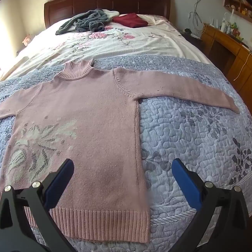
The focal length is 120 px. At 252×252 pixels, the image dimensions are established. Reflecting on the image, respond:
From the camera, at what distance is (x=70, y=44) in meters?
0.639

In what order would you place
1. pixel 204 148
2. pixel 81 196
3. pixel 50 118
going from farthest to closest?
pixel 50 118 > pixel 204 148 > pixel 81 196

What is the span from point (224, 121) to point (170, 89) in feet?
0.745

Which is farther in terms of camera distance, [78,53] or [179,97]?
[78,53]

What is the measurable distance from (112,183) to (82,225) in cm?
12.1

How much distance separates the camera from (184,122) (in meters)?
0.300

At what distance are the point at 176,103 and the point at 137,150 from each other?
191 mm

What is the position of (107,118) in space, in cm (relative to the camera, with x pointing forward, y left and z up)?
(31.5, 4.9, 2.1)

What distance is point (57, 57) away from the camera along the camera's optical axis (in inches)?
21.97

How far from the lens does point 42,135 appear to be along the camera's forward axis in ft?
0.908

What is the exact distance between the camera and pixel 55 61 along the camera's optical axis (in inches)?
20.01

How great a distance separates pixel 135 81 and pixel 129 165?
0.289 meters

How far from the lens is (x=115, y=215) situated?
19.0 centimetres

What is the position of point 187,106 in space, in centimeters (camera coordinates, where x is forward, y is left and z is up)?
(33.5, -19.2, 6.2)

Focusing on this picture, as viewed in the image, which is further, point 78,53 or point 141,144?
point 78,53

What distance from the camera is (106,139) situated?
27.8 cm

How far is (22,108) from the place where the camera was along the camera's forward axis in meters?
0.331

